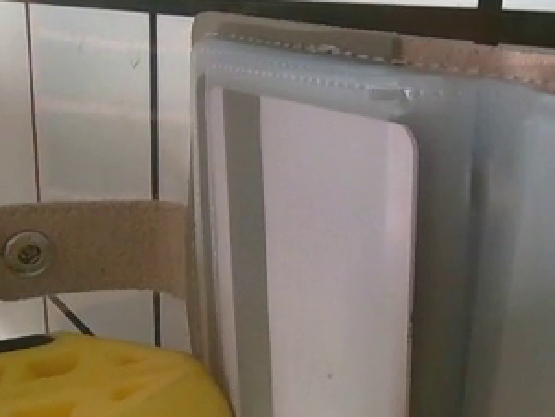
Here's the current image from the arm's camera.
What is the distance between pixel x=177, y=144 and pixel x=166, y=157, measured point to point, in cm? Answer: Close to 0.7 cm.
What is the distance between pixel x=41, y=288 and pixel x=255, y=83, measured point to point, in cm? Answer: Close to 7.9 cm.
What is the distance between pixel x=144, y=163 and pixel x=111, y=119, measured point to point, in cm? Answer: Close to 2.2 cm.
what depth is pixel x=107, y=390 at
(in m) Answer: It's roughly 0.129 m from the lens.
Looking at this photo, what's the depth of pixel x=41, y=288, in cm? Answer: Its depth is about 16.4 cm.
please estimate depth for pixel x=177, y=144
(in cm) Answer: Roughly 16.5 cm.
